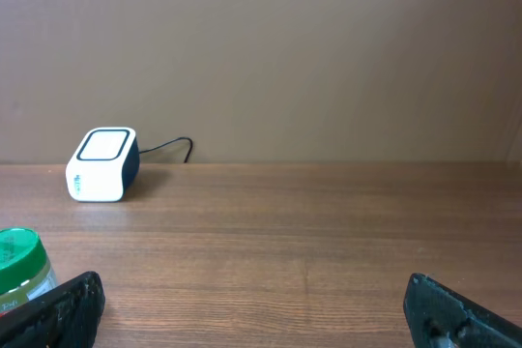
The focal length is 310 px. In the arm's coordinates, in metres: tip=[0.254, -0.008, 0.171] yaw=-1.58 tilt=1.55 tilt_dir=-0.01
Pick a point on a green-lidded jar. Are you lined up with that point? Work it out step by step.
Green-lidded jar: pixel (0, 270)
Going straight down, the gripper lands: below the image
Offset right in the image ~ -0.205 m
Offset up in the image ~ 0.119 m
Image right, in the arm's axes = (cos(yaw), sin(yaw)) = (cos(-1.58), sin(-1.58)) = (-0.009, -1.000)
Image up, in the arm's axes = (-sin(yaw), cos(yaw)) = (1.000, -0.009)
Move = offset right * image right + offset up * image up = -0.205 * (-0.009, -1.000) + 0.119 * (1.000, -0.009) = (0.121, 0.204) m
Goal = tip + move = (0.254, -0.008) + (0.121, 0.204) = (0.375, 0.196) m
Length of the move = sqrt(0.121**2 + 0.204**2) = 0.237 m
Lined up (within 0.02 m)? 0.237 >= 0.02, so no
